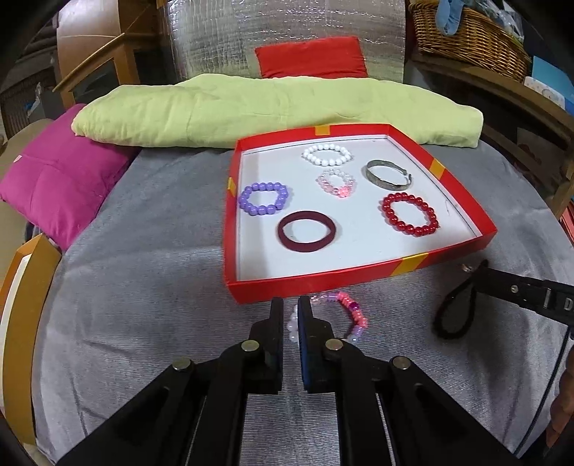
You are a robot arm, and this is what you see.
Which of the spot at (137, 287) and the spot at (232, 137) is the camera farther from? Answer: The spot at (232, 137)
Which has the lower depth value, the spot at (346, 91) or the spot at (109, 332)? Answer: The spot at (109, 332)
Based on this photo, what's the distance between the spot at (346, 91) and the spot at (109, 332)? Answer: 50.7 cm
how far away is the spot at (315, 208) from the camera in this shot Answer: 22.2 cm
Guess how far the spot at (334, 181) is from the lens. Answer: 25.0 cm
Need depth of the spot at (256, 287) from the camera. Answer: 14.8 cm
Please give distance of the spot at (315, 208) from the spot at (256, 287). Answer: 11.1 cm
